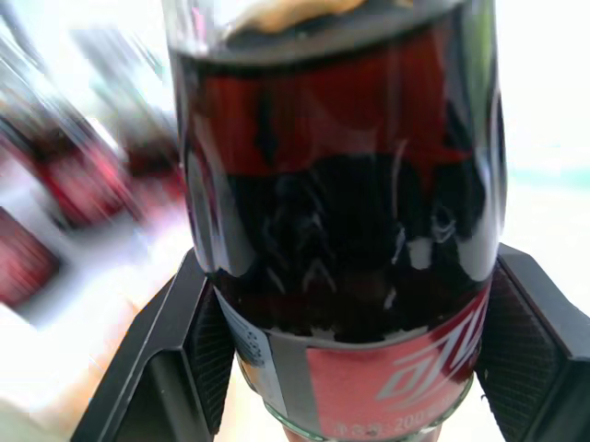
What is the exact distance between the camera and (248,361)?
0.216 ft

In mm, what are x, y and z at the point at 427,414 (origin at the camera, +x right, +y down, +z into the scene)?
(24, 34, 64)

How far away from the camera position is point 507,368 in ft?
0.213

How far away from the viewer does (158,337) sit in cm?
5.8

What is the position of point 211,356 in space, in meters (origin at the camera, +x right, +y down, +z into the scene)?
(-0.014, 0.024, 0.064)

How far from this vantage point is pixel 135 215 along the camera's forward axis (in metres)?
0.261

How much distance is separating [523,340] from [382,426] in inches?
1.11

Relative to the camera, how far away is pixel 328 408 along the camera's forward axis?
0.061 metres

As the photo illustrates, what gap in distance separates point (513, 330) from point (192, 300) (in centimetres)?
5.7

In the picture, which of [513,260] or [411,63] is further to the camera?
[513,260]

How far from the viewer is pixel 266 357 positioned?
61 millimetres

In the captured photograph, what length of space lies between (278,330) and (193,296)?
0.059 ft

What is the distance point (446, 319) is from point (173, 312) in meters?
0.044

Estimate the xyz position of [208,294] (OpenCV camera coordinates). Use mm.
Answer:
(-15, 13, 66)

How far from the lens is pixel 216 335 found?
6.6 cm

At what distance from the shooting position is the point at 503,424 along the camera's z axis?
0.066 m

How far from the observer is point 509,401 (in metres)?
0.064

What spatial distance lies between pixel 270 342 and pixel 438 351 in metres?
0.026
